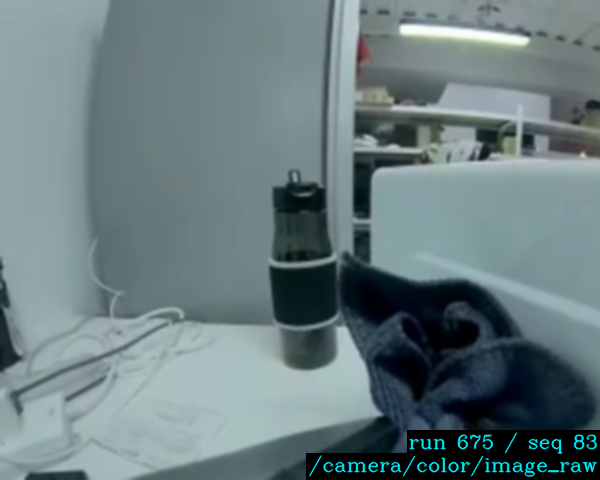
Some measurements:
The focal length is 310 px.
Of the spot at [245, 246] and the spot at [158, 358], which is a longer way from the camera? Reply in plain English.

It's the spot at [245, 246].

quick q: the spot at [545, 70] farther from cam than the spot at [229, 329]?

yes

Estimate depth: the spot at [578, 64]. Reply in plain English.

The camera is 235.9 cm from the spot at [578, 64].

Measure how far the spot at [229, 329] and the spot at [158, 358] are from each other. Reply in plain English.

Estimated: 14.1 cm.

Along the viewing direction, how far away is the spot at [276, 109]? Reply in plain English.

Maybe 61.1 cm.

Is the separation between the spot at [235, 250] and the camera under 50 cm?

no

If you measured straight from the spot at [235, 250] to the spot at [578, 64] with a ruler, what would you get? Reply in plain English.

My estimate is 417.2 cm.

